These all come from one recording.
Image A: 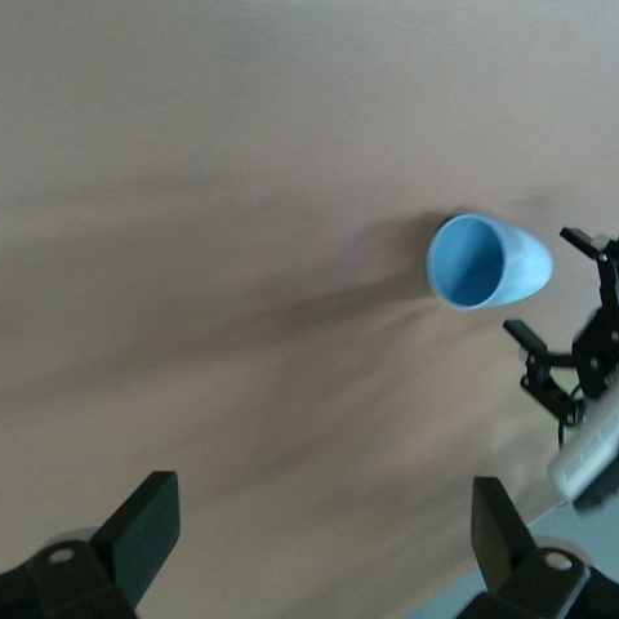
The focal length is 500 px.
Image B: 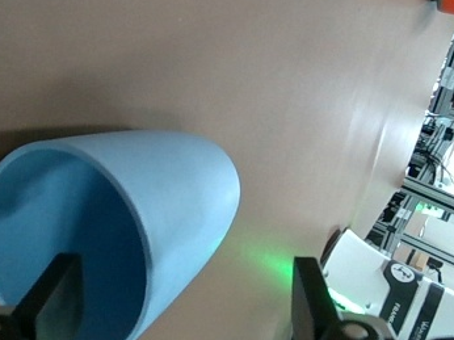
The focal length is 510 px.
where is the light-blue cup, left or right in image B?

left

